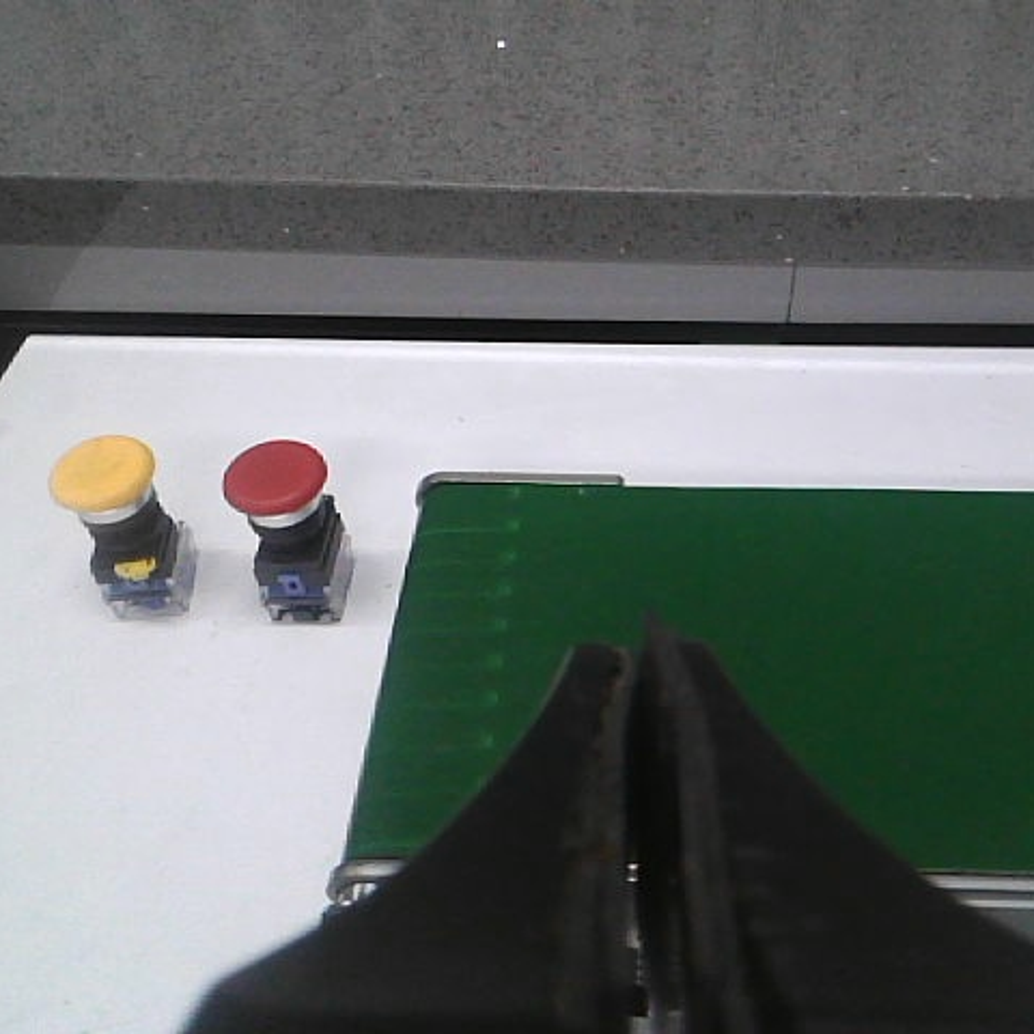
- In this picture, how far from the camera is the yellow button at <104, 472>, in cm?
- The yellow button at <104, 472> sits about 40.4 cm away.
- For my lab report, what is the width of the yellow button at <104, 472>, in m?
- The yellow button at <104, 472>: about 0.036 m.
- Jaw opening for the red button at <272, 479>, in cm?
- Somewhere near 3.7 cm.
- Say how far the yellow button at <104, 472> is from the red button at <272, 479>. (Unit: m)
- 0.064 m or so.
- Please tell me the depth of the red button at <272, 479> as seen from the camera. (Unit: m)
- Close to 0.402 m.
